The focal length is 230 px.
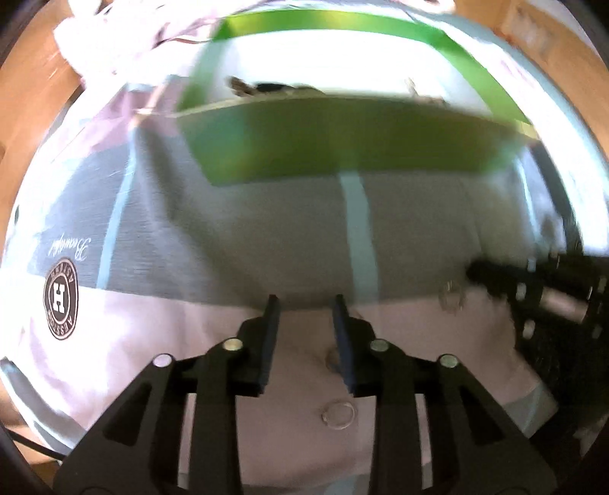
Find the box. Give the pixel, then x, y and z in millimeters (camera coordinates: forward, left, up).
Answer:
[342, 140], at (131, -23, 62)

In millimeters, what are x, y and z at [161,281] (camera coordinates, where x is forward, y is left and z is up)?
(136, 97, -26)

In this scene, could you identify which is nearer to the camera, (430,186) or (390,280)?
(390,280)

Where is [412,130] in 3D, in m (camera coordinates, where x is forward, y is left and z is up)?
(0.123, -0.067, 0.070)

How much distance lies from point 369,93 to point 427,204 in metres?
0.10

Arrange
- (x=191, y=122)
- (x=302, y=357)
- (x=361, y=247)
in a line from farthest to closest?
(x=361, y=247) > (x=302, y=357) > (x=191, y=122)

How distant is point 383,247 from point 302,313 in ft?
0.22

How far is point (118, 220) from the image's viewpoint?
15.2 centimetres

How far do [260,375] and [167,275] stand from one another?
0.11 m

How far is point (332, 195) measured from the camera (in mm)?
158

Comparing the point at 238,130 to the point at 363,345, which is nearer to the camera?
the point at 363,345

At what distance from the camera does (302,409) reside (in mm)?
112

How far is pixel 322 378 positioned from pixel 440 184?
168mm

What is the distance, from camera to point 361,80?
0.683 ft

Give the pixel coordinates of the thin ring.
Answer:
(337, 415)

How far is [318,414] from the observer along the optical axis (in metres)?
0.11

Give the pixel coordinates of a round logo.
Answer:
(61, 299)

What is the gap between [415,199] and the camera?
0.16m

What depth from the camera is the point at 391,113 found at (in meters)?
0.11

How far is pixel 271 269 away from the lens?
0.14 metres
